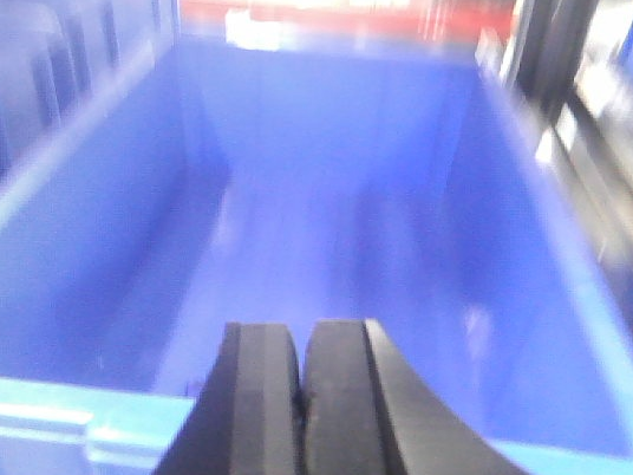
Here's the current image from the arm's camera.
1. How far off is pixel (444, 325) from whoever took this picture? A rough figure will do.
53 cm
2. How far off is pixel (83, 121) from whoever took this picture? A rough figure will do.
45 cm
3. How far off is pixel (50, 245) from whoever took this picture? A rough figure will do.
40 cm
4. How far off is pixel (358, 75) from whoever took this picture? A rough figure will do.
62 cm
5. How far off is pixel (143, 84) from whoever took this picture? A rough figure will do.
54 cm
6. How far off is pixel (556, 351) from whoever took this picture? A rough figure will do.
34 cm
